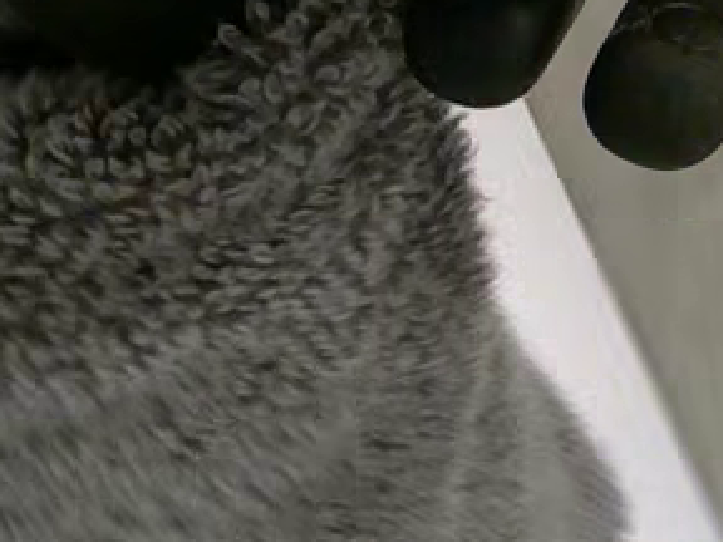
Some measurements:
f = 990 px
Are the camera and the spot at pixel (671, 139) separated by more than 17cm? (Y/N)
N.

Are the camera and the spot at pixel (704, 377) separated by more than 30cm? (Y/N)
Y.

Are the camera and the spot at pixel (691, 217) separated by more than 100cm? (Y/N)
N.

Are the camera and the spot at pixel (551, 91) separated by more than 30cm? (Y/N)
Y.

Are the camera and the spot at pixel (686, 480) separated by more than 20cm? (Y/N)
Y.

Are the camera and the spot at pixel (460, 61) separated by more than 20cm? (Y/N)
N.

